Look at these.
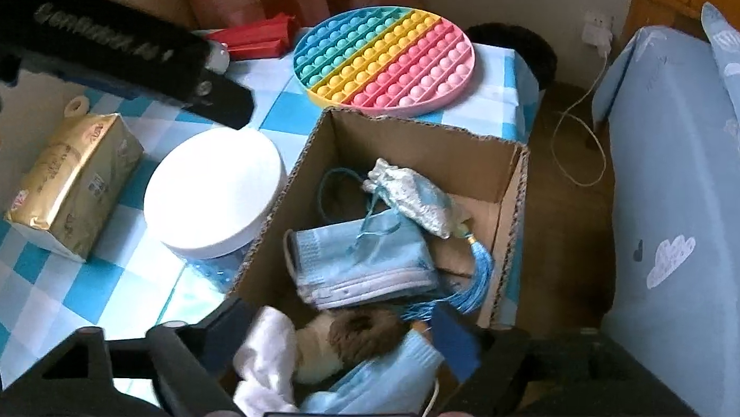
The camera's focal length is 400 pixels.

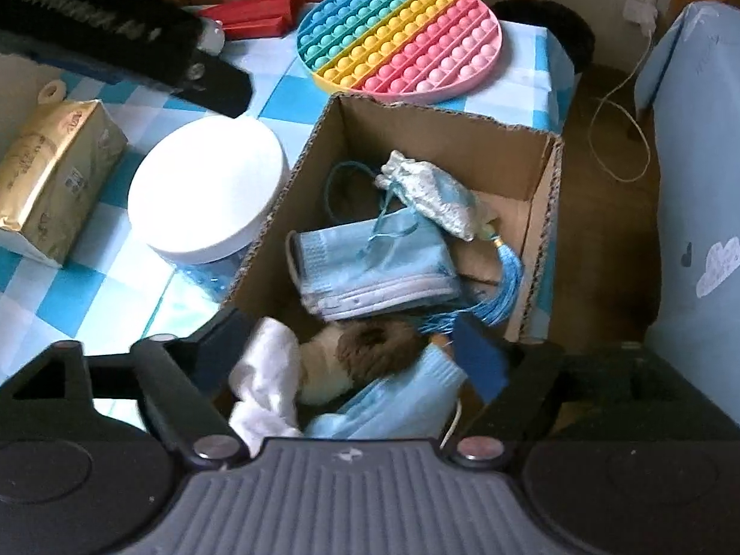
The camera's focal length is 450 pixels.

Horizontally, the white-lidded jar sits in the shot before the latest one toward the left.
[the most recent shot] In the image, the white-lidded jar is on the left.
